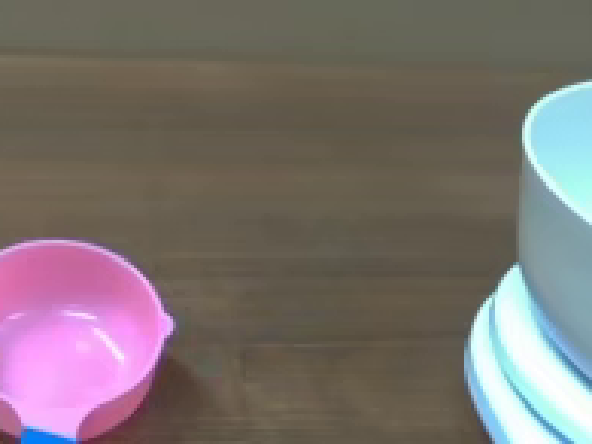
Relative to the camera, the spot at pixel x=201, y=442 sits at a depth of 34 cm.
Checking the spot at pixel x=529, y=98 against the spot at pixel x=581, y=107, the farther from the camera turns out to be the spot at pixel x=529, y=98.
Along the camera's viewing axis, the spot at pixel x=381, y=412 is 37 cm out.
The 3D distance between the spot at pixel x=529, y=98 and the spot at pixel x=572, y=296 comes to 34 cm.
